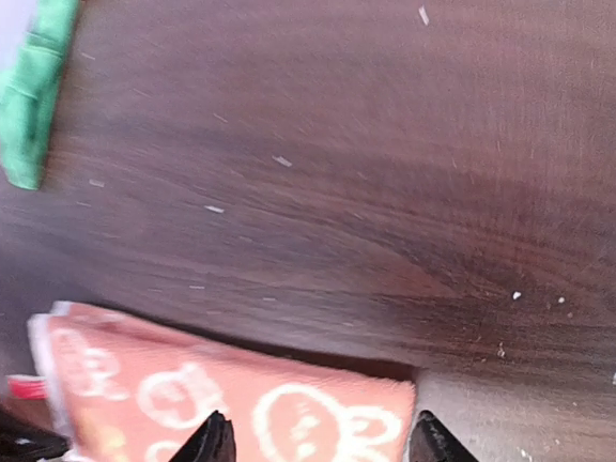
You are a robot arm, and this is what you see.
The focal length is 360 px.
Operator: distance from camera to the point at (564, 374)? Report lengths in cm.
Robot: It's about 12.3 centimetres away.
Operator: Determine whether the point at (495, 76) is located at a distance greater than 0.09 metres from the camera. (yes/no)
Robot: yes
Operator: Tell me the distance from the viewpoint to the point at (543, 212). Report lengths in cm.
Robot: Roughly 13.6 centimetres.
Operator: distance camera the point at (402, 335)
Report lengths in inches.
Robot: Maybe 6.0 inches.
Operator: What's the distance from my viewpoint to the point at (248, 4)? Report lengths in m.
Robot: The depth is 0.213 metres.
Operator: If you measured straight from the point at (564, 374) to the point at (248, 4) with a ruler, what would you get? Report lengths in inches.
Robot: Best guess: 11.1 inches.
